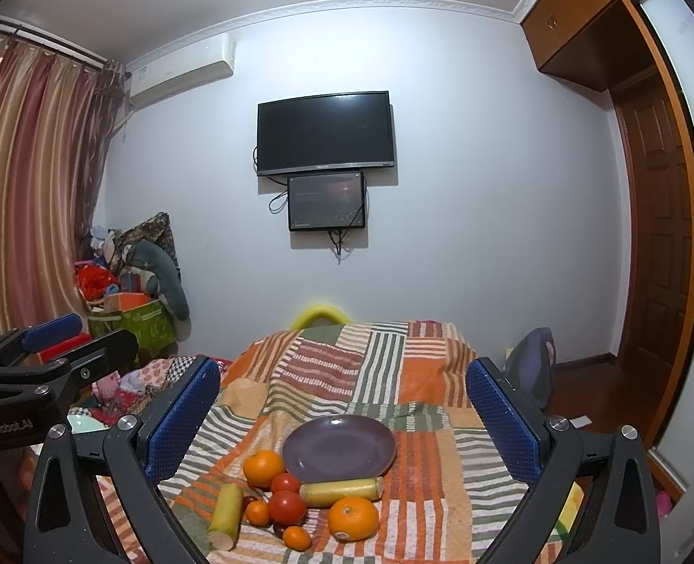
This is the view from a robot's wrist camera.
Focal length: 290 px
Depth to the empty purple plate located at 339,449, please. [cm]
45.2 centimetres.

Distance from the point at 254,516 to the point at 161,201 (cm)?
186.7 centimetres.

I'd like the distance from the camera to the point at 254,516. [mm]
272 millimetres.

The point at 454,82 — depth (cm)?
132.2 centimetres.

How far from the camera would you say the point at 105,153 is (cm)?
148.6 centimetres.

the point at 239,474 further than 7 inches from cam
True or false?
True.

